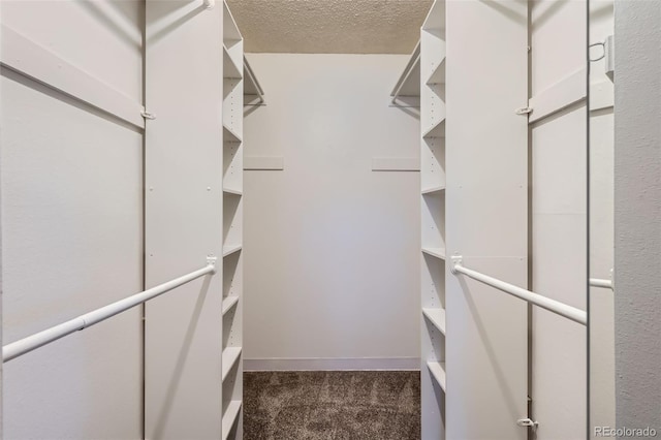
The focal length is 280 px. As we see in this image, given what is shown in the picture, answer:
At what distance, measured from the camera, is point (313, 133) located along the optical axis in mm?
2150

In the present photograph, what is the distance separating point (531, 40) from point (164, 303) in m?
1.95

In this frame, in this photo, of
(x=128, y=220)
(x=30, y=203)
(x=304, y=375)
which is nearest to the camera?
(x=30, y=203)

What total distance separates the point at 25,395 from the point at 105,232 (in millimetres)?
494

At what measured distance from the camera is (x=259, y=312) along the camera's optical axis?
2.14 meters

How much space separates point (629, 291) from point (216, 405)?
55.2 inches

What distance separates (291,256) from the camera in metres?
2.15

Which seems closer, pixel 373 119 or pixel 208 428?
pixel 208 428

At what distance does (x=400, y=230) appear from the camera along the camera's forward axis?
2168 millimetres

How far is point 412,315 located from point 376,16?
207 centimetres

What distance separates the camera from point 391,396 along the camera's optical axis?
6.08 ft

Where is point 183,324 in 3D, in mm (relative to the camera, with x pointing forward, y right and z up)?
(1209, -632, -451)

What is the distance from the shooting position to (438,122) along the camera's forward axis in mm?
1342

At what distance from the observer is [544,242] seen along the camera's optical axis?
3.78 feet

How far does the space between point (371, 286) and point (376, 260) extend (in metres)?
0.20

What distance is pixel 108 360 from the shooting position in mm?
1017

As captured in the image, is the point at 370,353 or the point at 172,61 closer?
the point at 172,61

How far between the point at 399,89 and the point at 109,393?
7.40ft

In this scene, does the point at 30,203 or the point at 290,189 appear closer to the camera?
the point at 30,203

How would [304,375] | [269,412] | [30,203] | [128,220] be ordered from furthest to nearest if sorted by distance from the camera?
[304,375] > [269,412] > [128,220] > [30,203]

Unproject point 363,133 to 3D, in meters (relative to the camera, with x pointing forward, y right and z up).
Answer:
(2.16, 0.25, 0.66)

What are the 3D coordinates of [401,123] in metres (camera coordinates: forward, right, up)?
(2.18, 0.55, 0.75)

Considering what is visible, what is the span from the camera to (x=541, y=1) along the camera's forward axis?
1160 millimetres
